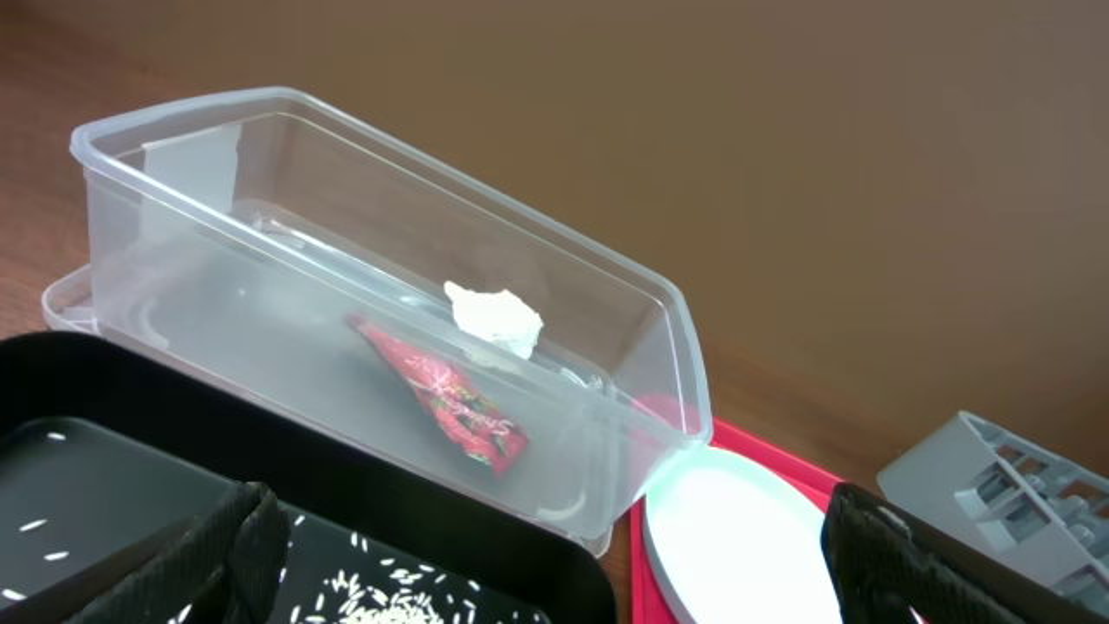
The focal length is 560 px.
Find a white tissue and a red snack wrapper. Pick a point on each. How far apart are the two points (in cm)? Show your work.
White tissue: at (494, 318), depth ≈ 37.7 cm
Red snack wrapper: at (479, 430), depth ≈ 28.2 cm
Gap across the image ≈ 5.6 cm
Depth gap = 37.7 − 28.2 = 9.5 cm
Straight-line distance = √(gap across the image² + depth gap²) = √(5.6² + 9.5²) = 11.0 cm
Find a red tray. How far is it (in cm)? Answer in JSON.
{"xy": [815, 482], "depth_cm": 47.8}
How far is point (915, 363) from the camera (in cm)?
66.3
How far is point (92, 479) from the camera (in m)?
0.224
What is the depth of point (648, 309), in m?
0.416
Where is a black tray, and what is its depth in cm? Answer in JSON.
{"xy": [163, 435], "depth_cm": 24.4}
